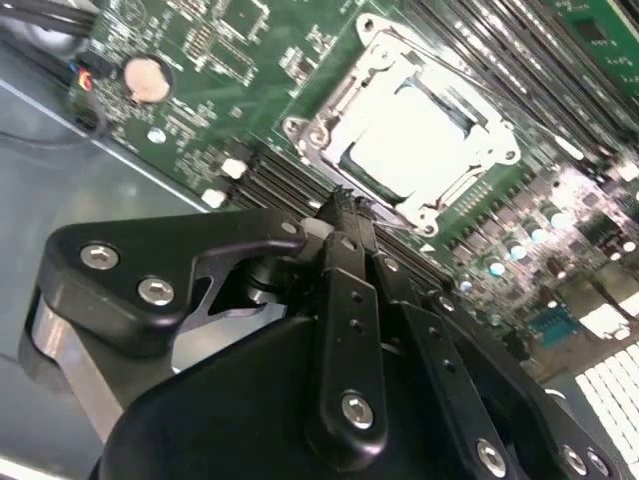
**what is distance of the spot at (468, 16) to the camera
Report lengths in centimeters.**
16 cm from the camera.

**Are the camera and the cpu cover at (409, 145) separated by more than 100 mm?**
Yep

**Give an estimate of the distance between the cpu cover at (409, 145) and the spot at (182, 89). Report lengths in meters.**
Around 0.11 m, point to point.

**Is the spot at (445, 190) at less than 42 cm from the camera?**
Yep

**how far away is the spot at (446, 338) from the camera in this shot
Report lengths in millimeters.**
It's 94 mm away.

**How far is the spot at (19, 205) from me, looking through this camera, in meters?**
It's about 0.20 m away.

